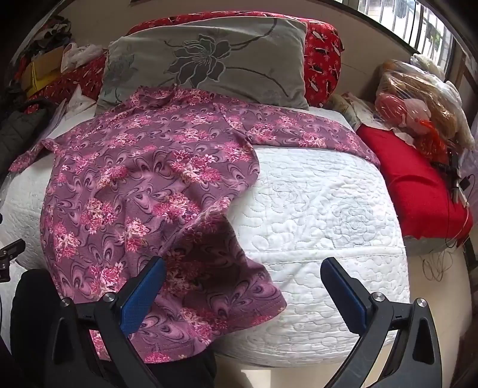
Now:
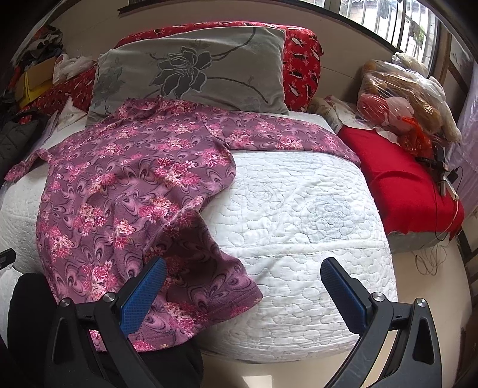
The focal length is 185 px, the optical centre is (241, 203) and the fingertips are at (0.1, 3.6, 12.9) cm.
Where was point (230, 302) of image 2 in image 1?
[253, 311]
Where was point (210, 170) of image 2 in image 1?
[232, 166]
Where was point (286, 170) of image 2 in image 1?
[311, 170]
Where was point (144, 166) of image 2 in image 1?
[159, 159]
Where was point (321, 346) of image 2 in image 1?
[336, 353]
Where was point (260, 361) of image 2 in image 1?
[274, 366]
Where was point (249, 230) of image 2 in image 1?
[274, 234]
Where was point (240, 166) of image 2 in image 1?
[263, 162]
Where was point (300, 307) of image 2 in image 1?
[322, 315]
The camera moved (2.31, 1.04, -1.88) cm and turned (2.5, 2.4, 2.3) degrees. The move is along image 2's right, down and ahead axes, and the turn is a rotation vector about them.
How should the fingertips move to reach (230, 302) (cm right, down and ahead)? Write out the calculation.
Same point in image 1: (253, 311)
Lens distortion: too large to triangulate
Depth by eye: about 19.0 cm
Right of the camera: about -1.3 cm
Down from the camera: about 11.4 cm
From the fingertips = (right, down, depth) - fingertips = (-1.3, 11.4, 19.0) - (0.1, 3.6, 12.9) = (-1.4, 7.8, 6.1) cm
Would the fingertips close on that exact spot? no
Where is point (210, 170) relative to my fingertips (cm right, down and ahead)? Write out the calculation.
Same point in image 1: (232, 166)
Lens distortion: small
Without the rotation = (232, 166) rotated by (-2.5, -2.4, -2.3) degrees = (223, 175)
Parallax in x = 223 - 210 = 13 px
Pixels from centre = 223 - 241 = -18 px
Depth = (focal length * move right - pixels from centre * move ahead) / parallax = (185 * 2.31 - (-18) * (-1.88)) / 13 = (427.35 - 33.84) / 13 = 393.51 / 13 = 30.3 cm
Right of the camera: about -5.2 cm
Down from the camera: about -5.5 cm
From the fingertips = (right, down, depth) - fingertips = (-5.2, -5.5, 30.3) - (0.1, 3.6, 12.9) = (-5.3, -9.1, 17.4) cm
Would the fingertips close on that exact spot? no
